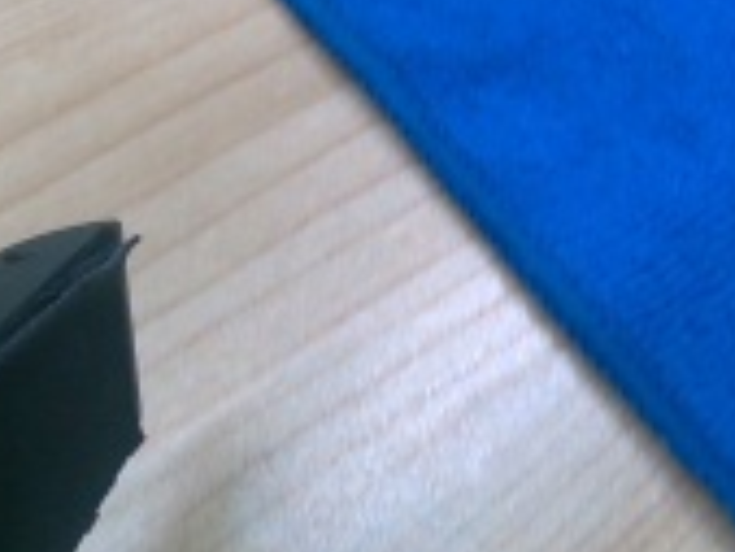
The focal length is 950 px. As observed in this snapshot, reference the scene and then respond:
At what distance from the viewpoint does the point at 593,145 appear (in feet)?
0.472

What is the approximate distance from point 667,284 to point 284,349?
0.055 meters

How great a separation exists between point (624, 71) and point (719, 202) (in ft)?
0.089

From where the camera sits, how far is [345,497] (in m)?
0.123

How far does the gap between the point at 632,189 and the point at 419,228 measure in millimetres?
33

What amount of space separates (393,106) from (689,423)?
65 millimetres

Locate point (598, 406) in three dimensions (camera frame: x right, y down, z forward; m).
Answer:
(0.031, 0.018, 0.127)

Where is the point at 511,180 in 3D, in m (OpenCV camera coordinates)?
(0.022, -0.015, 0.142)

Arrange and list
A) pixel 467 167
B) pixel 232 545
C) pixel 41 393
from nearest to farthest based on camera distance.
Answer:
pixel 41 393 < pixel 232 545 < pixel 467 167

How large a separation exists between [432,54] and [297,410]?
6.2 cm

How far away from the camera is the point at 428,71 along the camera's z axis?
151 millimetres

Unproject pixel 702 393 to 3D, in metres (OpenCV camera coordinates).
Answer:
(0.046, 0.016, 0.127)

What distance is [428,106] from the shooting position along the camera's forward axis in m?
0.148

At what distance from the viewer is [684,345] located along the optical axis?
129 millimetres

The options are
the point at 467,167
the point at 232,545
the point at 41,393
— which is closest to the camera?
the point at 41,393

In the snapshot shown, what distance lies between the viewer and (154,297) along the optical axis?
0.444ft

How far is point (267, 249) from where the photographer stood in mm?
138

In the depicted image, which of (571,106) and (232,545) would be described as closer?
(232,545)

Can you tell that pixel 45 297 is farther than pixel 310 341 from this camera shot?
No

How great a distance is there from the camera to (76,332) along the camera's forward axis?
0.272 feet

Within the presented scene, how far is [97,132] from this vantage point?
148mm

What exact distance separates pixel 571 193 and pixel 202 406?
0.061 m
